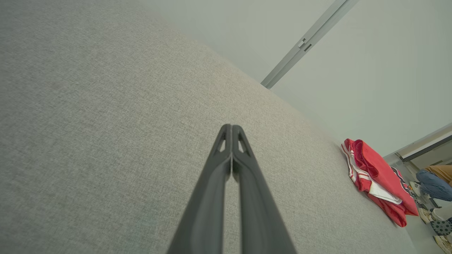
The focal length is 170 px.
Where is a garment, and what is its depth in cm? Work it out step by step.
Position in the image: (385, 175)
Endpoints: (359, 139), (406, 224)
Apparent size = sqrt((406 - 359)^2 + (224 - 139)^2) = 97 px
Actual size ≈ 23.4 cm
Distance = focal length * actual size / apparent size = 170 * 23.4 / 97 = 41.0 cm
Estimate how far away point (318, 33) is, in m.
0.649
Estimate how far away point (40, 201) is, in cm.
11.6
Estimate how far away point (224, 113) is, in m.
0.272
